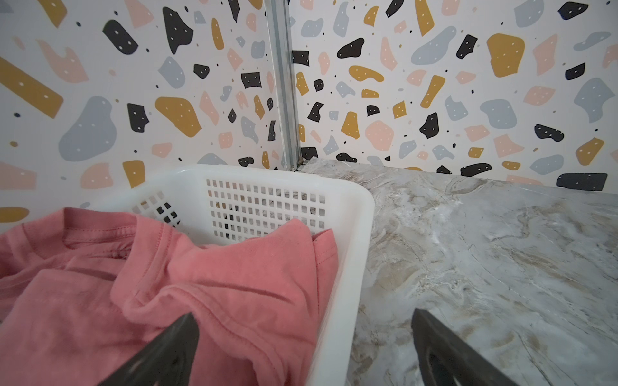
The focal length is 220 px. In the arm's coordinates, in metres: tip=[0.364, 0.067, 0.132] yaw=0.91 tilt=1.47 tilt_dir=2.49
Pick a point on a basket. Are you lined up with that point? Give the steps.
Basket: pixel (224, 204)
Where the gripper would land if lowered vertically: (307, 370)
Error right in the image ≈ -0.109 m
Error up in the image ≈ 0.192 m
Image right, in the arm's axes = (cos(yaw), sin(yaw)) = (cos(0.91), sin(0.91)) = (0.614, 0.790)
Image up, in the arm's axes = (-sin(yaw), cos(yaw)) = (-0.790, 0.614)
Move = error right × image right + error up × image up = -0.109 × (0.614, 0.790) + 0.192 × (-0.790, 0.614) = (-0.219, 0.032) m
Target = tip + move = (0.364, 0.067) + (-0.219, 0.032) = (0.145, 0.099) m
Length of the move = √((-0.219)² + 0.032²) = 0.221 m
Lined up (within 0.02 m)? 0.221 ≥ 0.02, so no
